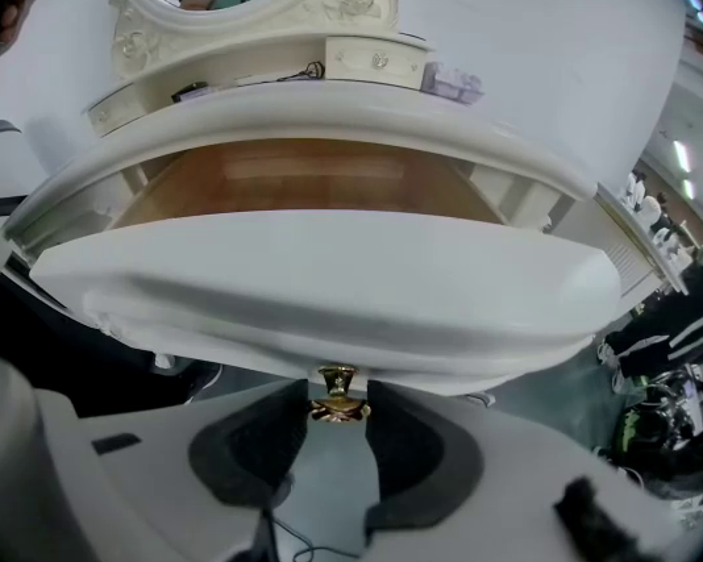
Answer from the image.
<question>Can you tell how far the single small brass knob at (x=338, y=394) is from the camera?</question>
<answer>about 9.7 centimetres</answer>
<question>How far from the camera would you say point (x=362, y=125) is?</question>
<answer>about 9.6 centimetres</answer>
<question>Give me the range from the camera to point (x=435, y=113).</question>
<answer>about 9.0 centimetres</answer>
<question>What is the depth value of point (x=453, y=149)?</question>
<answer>about 10.5 centimetres</answer>
